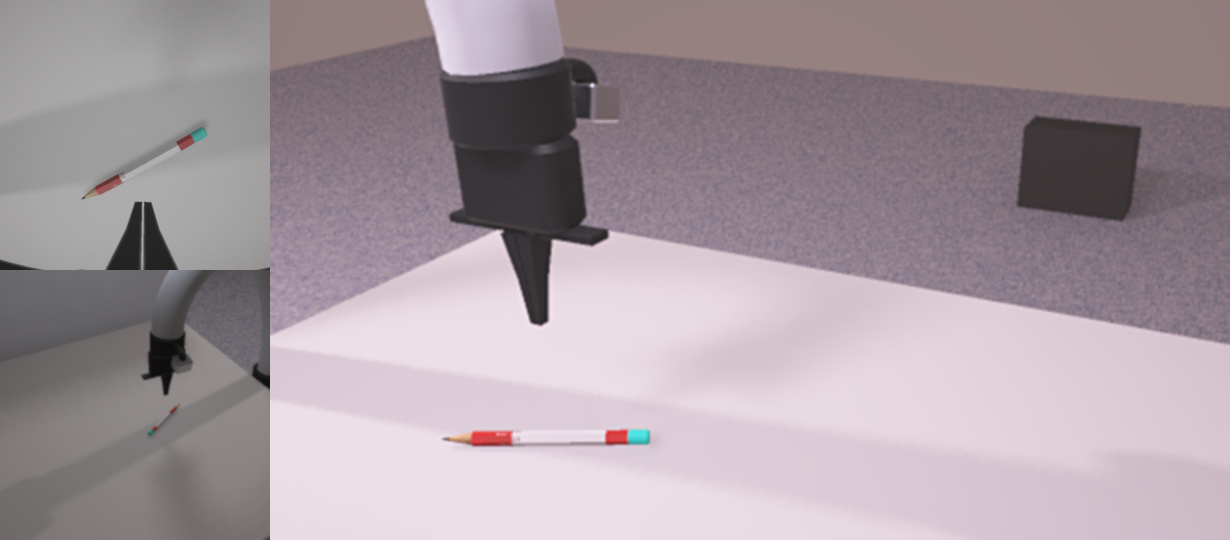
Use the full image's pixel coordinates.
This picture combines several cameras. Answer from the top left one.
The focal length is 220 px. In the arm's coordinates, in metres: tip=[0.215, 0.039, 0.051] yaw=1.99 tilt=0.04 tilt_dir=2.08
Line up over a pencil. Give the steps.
Pencil: at (148, 162)
Going straight down, the gripper lands at: (140, 161)
Gap right in the picture ≈ 0.008 m
Gap up in the picture ≈ 0.001 m
Picture right, in the arm's axes = (cos(yaw), sin(yaw)) = (cos(1.99), sin(1.99)) = (-0.407, 0.913)
Picture up, in the arm's axes = (-sin(yaw), cos(yaw)) = (-0.913, -0.407)
Move = gap right × picture right + gap up × picture up = 0.008 × (-0.407, 0.913) + 0.001 × (-0.913, -0.407) = (-0.004, 0.007) m
New position = tip + move = (0.215, 0.039) + (-0.004, 0.007) = (0.211, 0.046) m
Distance to move = √((-0.004)² + 0.007²) = 0.008 m
Lined up already (within 0.02 m)? 0.008 < 0.02, so yes
